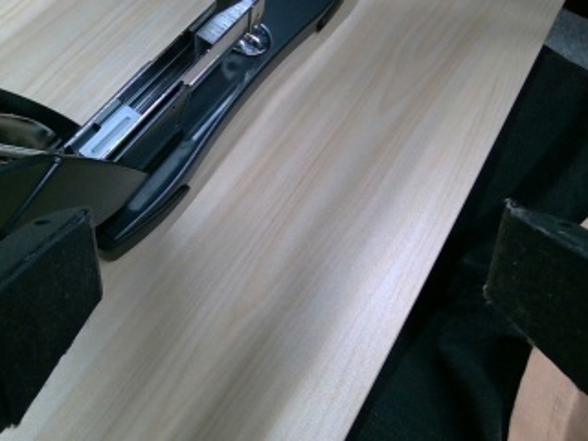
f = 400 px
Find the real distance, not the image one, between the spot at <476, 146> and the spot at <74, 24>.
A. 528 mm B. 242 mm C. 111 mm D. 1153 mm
B. 242 mm
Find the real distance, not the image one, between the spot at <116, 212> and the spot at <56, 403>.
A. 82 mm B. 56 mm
A. 82 mm
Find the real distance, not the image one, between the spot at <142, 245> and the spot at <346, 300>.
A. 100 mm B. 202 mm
A. 100 mm
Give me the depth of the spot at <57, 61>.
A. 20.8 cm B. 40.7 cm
A. 20.8 cm
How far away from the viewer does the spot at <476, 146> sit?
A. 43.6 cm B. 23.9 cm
B. 23.9 cm
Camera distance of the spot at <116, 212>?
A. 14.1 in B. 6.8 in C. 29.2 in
B. 6.8 in
